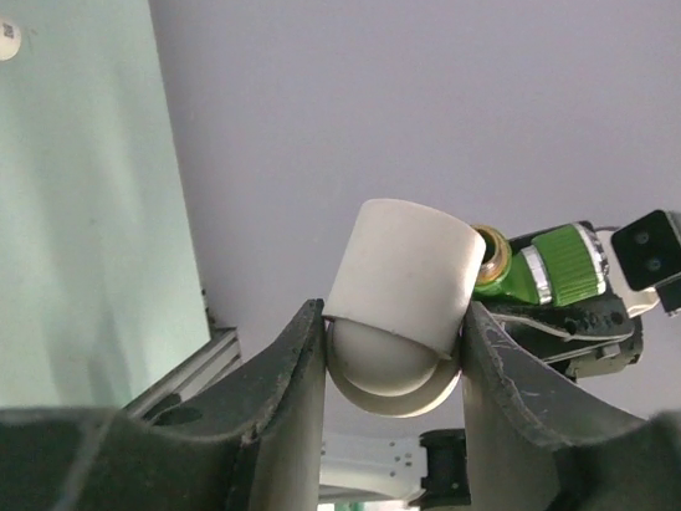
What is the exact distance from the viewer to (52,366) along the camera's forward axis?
537 millimetres

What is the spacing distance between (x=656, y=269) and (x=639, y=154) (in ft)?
1.781

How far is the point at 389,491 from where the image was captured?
0.601 metres

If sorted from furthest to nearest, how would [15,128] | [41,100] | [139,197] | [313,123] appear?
[313,123]
[139,197]
[41,100]
[15,128]

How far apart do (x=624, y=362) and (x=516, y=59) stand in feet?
1.770

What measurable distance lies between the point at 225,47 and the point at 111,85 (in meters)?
0.232

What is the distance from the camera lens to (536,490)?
60 mm

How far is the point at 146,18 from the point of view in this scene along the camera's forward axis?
0.762 metres

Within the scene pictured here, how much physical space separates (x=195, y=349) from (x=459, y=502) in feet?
1.389

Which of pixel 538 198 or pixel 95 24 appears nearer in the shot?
pixel 95 24

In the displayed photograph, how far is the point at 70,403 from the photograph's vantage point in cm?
55.2

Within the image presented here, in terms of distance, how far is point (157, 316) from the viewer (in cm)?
71.7

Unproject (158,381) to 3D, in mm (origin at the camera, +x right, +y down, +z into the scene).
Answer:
(-224, 156, 702)

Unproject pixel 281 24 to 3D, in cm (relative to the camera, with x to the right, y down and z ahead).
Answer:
(-8.7, -35.2, 82.1)

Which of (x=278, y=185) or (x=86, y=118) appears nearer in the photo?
(x=86, y=118)

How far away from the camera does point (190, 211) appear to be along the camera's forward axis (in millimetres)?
907

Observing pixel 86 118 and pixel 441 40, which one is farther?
pixel 441 40

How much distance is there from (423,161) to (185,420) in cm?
77.8

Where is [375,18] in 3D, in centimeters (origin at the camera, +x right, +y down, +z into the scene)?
(5.4, -35.6, 79.2)

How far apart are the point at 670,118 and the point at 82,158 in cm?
77.8

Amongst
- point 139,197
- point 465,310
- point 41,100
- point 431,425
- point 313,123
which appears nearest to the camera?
point 465,310

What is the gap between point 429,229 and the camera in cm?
12.7

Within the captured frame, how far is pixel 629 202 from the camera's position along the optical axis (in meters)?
0.765
